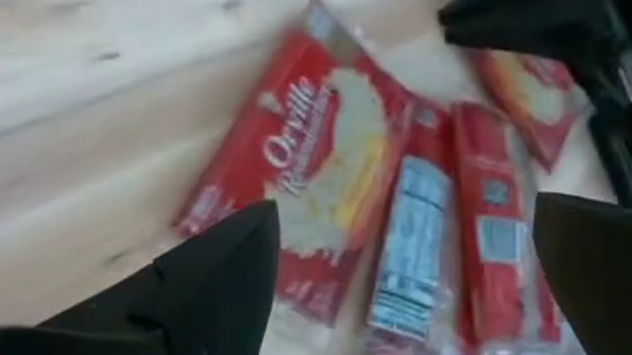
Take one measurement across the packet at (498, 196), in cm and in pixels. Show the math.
Actual size ≈ 16.8 cm
Edge pixels: (487, 108), (518, 346)
Size in the image = √((518 − 487)² + (346 − 108)²) = 240 px
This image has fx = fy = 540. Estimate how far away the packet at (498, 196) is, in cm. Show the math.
Distance = focal length × actual size ÷ size in the image = 540 × 16.8 ÷ 240 = 37.8 cm
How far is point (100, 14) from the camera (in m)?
0.267
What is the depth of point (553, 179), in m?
0.471
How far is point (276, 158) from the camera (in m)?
0.281
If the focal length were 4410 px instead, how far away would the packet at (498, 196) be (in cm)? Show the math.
Distance = focal length × actual size ÷ size in the image = 4410 × 16.8 ÷ 240 = 308.7 cm
